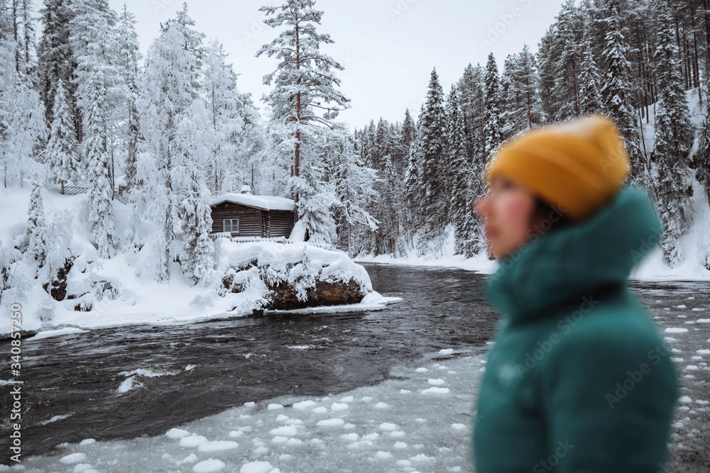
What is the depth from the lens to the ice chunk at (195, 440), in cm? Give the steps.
Opposite edges: (179, 440), (207, 440)
True span parallel to the image plane ≈ 39.0 cm
Span in the image = 207 - 179 = 28 px
Focal length ≈ 400 px
Distance from the camera = focal length × true span / span in the image = 400 × 39.0 / 28 = 557.1 cm
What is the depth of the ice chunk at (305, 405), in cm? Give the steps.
Opposite edges: (292, 407), (314, 402)
True span parallel to the image plane ≈ 38.6 cm
Span in the image = √((314 - 292)² + (407 - 402)²) = 23 px
Distance from the camera = focal length × true span / span in the image = 400 × 38.6 / 23 = 671.3 cm
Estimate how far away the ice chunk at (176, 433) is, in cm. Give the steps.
Opposite edges: (165, 433), (189, 433)
True span parallel to the image plane ≈ 35.5 cm
Span in the image = 189 - 165 = 24 px
Distance from the camera = focal length × true span / span in the image = 400 × 35.5 / 24 = 591.7 cm
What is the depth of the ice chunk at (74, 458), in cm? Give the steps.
Opposite edges: (59, 460), (86, 456)
True span parallel to the image plane ≈ 35.0 cm
Span in the image = √((86 - 59)² + (460 - 456)²) = 27 px
Distance from the camera = focal length × true span / span in the image = 400 × 35.0 / 27 = 518.5 cm
